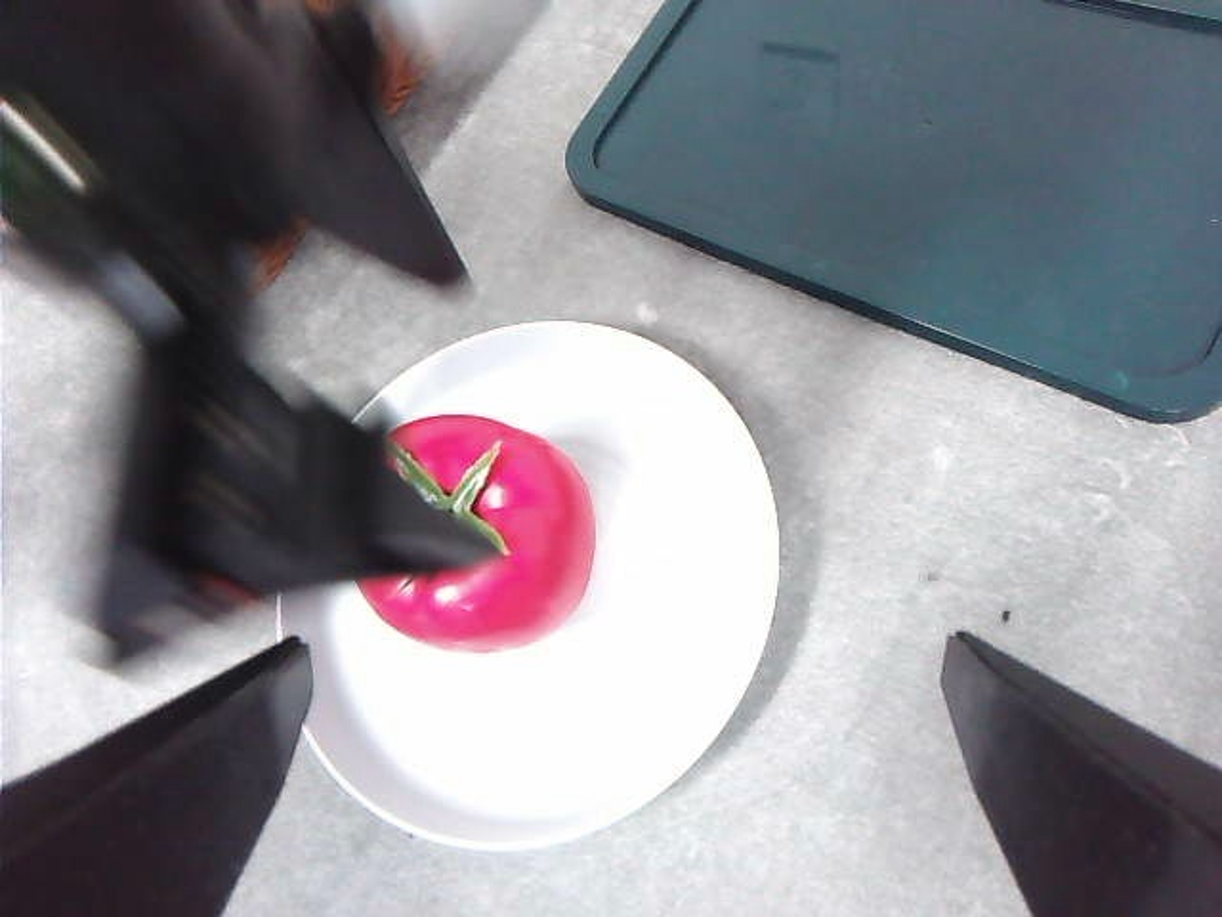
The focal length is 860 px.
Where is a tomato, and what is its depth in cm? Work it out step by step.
Position in the image: (503, 478)
Opposite edges: (460, 648), (507, 424)
Apparent span = √((507 - 460)² + (648 - 424)²) = 229 px
Actual span ≈ 7.1 cm
Depth = focal length × actual span / apparent span = 860 × 7.1 / 229 = 26.7 cm
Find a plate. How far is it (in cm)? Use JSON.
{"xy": [516, 749], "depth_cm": 29.2}
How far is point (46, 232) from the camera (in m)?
0.134
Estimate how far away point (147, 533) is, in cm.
13.4
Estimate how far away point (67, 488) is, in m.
0.396
